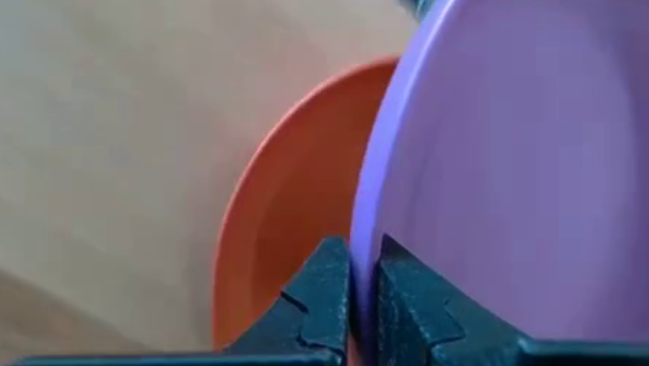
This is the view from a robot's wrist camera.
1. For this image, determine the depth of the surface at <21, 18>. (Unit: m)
0.165 m
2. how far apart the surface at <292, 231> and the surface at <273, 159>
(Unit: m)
0.034 m
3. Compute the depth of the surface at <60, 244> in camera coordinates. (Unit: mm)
173 mm
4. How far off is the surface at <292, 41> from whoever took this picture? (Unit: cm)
21.0 cm
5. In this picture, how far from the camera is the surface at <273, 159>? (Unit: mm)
184 mm
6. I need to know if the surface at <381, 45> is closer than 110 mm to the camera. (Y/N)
N
